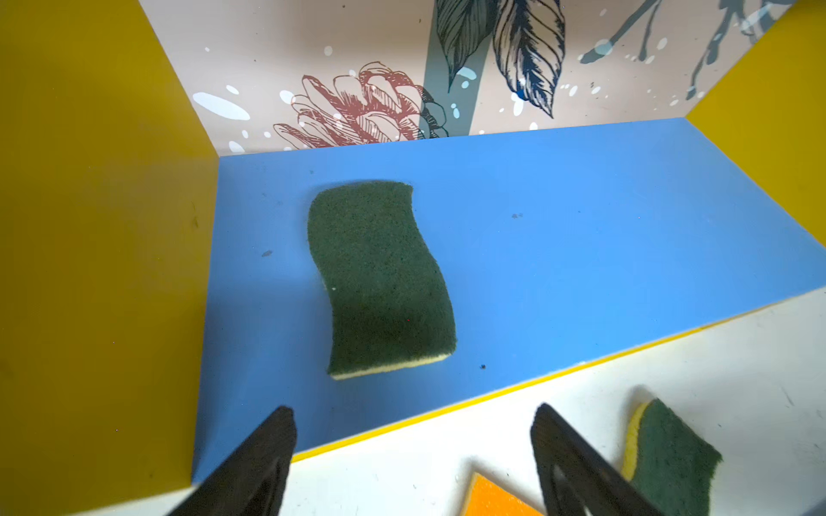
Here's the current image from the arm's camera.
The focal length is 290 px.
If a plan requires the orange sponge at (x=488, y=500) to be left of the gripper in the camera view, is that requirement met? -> no
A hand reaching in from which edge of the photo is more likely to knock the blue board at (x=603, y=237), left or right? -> right
